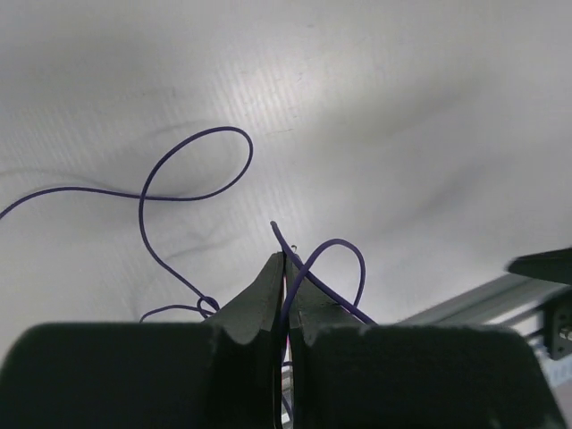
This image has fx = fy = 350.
Please determine how far apart point [507, 216] and point [256, 165] are. In cm, please. Tell me briefly.
Answer: Point [256, 165] lies at a distance from point [507, 216] of about 21.1 centimeters.
Depth to point [538, 145], please. In cm, please. Tell me briefly.
Answer: Point [538, 145] has a depth from the camera of 26.0 centimeters.
How far is point [524, 235] away from point [146, 107] (cm)? Tell me briefly.
Answer: Point [524, 235] and point [146, 107] sit about 30.5 centimeters from each other.
Give the depth of point [325, 128] relative to the camera. In cm, please. Tell me briefly.
Answer: Looking through the camera, point [325, 128] is about 21.6 centimeters away.
Check if point [256, 165] is closer to camera than point [524, 235].
Answer: yes
Give me the range from the camera to point [412, 91]. In cm, please. Tell me briefly.
Answer: From the lens, point [412, 91] is about 22.2 centimeters away.
